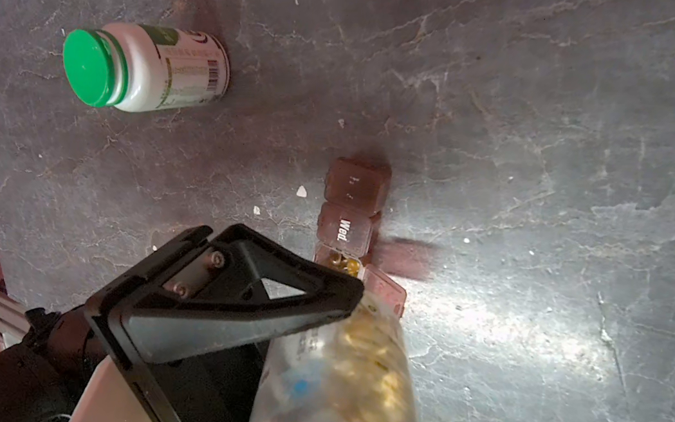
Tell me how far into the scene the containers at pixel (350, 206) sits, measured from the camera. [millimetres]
296 mm

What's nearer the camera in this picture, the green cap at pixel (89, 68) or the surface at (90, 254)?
the green cap at pixel (89, 68)

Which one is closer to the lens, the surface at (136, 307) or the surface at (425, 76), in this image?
the surface at (136, 307)

